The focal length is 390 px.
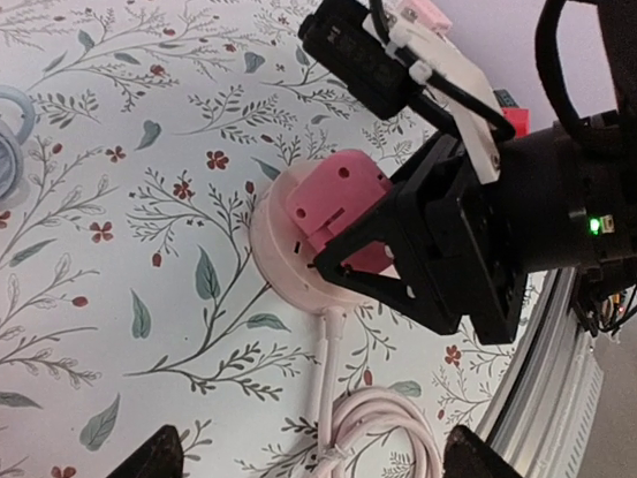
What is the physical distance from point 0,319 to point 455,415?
0.981ft

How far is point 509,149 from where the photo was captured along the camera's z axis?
138mm

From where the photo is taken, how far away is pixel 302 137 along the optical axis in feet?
1.004

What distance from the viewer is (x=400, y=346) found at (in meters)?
0.264

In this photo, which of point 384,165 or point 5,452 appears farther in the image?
point 384,165

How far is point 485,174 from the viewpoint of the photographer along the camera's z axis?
13.6cm

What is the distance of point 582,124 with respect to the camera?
11.3 cm

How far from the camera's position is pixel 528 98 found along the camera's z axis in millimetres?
622

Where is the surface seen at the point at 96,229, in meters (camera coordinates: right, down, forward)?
(-0.124, -0.006, 0.195)

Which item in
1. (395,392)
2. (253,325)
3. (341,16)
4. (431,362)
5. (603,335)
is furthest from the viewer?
(603,335)

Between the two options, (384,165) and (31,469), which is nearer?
(31,469)

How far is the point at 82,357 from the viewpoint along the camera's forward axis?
164mm

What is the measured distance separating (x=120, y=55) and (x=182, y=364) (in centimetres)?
23.0

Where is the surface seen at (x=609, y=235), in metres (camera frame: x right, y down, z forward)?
(0.102, -0.002, 0.112)

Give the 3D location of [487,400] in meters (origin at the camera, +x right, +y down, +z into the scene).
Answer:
(0.140, 0.132, 0.284)

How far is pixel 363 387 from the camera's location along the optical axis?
23.6 centimetres

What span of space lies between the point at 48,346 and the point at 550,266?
0.228 m

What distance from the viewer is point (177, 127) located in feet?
0.824

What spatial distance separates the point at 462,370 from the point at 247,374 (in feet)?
0.573

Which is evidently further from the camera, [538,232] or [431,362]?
[431,362]

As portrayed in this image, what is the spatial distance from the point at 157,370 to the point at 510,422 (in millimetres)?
287

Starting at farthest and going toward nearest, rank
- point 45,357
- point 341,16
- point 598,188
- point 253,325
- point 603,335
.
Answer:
1. point 603,335
2. point 253,325
3. point 45,357
4. point 341,16
5. point 598,188

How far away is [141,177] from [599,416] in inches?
21.31
